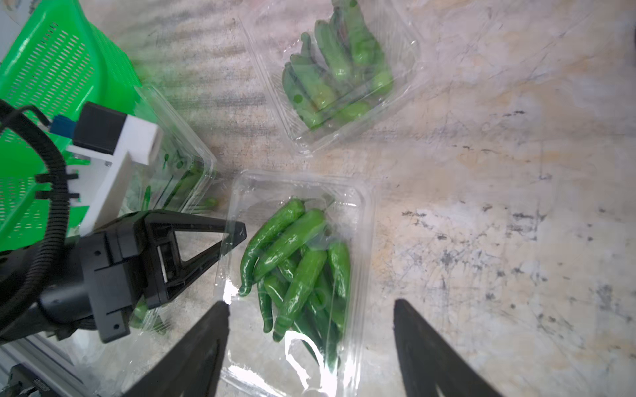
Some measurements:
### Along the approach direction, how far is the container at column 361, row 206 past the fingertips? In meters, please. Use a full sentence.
The forward distance from the fingertips along the gripper's axis to the container at column 361, row 206 is 0.139 m.

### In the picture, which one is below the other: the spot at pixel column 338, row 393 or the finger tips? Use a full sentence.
In the picture, the spot at pixel column 338, row 393 is below the finger tips.

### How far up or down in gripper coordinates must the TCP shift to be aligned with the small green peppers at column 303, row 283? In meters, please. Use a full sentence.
In the gripper frame, the vertical correction needed to align with the small green peppers at column 303, row 283 is 0.073 m down.

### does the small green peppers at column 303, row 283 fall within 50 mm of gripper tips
No

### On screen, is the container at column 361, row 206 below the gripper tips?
No.

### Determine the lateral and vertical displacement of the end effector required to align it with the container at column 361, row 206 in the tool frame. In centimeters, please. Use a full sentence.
To line the gripper up with the container at column 361, row 206 in its own frame, it should move 5.1 cm to the right and 3.0 cm down.

